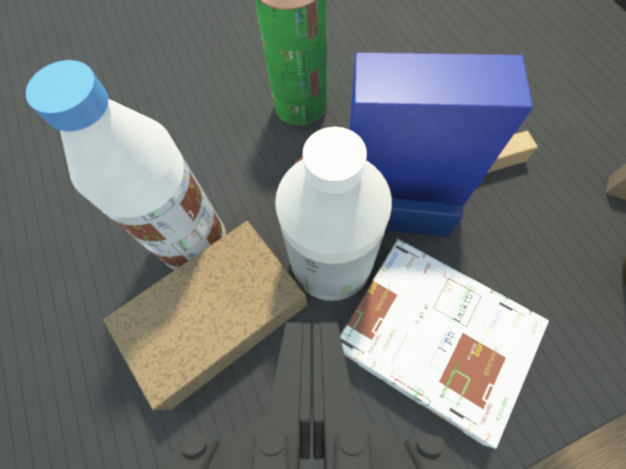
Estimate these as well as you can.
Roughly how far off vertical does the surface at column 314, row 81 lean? 0°
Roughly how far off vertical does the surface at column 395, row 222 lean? 0°
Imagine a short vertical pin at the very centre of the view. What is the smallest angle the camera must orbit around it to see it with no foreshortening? 67°
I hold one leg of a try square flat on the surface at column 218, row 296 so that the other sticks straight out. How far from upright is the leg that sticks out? 0°
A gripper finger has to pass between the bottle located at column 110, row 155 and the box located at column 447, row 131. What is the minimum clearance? 0.109 m
